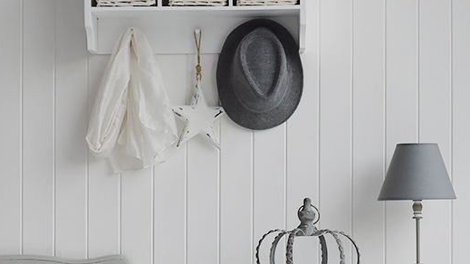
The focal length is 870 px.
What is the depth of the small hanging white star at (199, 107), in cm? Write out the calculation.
Edge pixels: (196, 28), (190, 139)
True span ~ 32.8 cm
Span in pixels = sqrt((196 - 190)**2 + (139 - 28)**2) = 111 px
Distance from the camera = focal length * true span / span in pixels = 870 * 32.8 / 111 = 257.1 cm
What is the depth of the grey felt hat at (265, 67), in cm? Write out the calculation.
Edge pixels: (259, 18), (259, 130)
True span ~ 33.0 cm
Span in pixels = 130 - 18 = 112 px
Distance from the camera = focal length * true span / span in pixels = 870 * 33.0 / 112 = 256.3 cm
